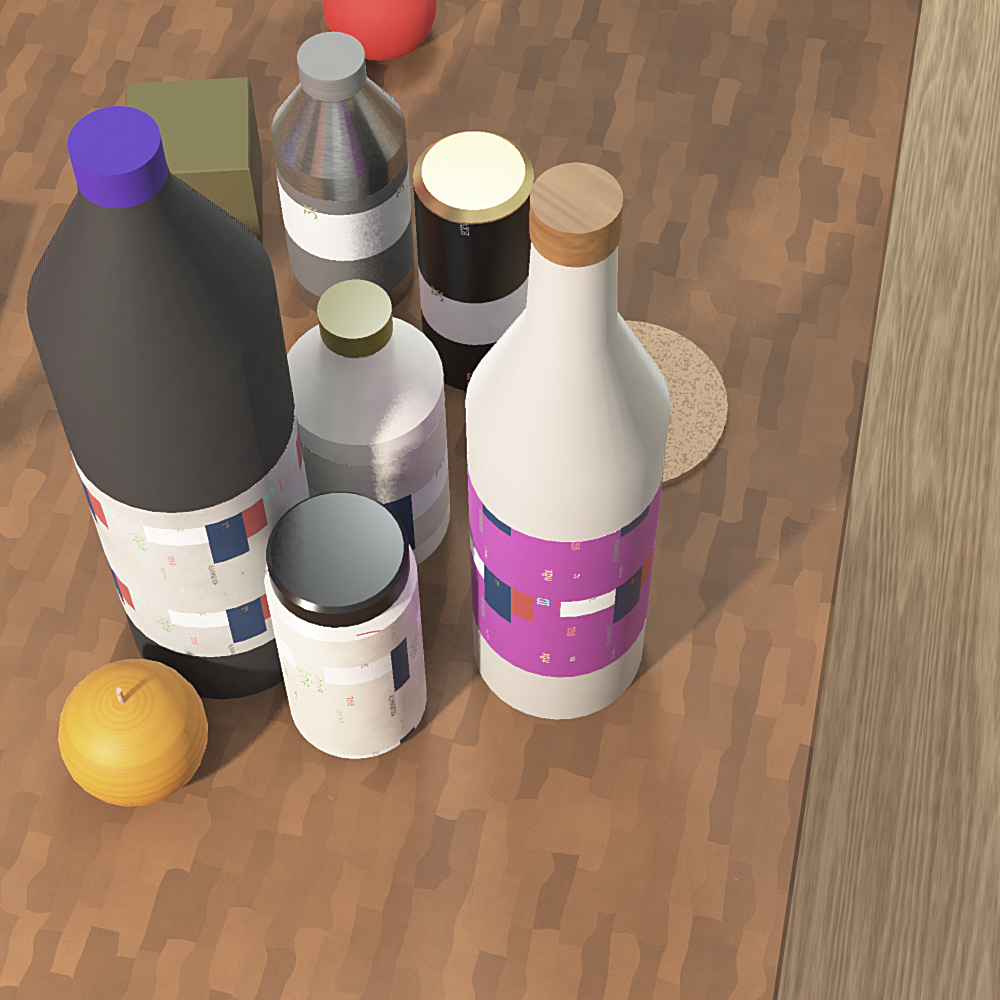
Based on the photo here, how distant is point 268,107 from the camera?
1071mm

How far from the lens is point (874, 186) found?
1.04 metres

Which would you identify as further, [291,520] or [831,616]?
[831,616]

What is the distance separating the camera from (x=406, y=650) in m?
0.80

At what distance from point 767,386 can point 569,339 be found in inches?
12.22

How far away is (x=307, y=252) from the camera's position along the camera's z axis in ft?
3.14

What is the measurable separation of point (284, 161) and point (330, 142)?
0.03 m

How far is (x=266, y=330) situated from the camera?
2.309 feet

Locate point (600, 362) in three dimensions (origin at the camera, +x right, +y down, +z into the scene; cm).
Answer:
(3.5, -4.8, 69.1)

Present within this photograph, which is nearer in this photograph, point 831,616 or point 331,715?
point 331,715

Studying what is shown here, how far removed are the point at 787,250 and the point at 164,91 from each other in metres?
0.32

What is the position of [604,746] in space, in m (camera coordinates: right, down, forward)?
(0.046, 0.107, 0.868)

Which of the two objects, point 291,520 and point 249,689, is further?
point 249,689

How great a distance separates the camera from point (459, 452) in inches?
37.44

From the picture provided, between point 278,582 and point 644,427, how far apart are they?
6.09 inches

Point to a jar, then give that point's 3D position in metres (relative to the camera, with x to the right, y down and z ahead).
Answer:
[347,623], at (-0.058, 0.047, 0.763)

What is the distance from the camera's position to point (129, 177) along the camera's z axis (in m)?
0.64

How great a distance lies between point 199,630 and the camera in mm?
828
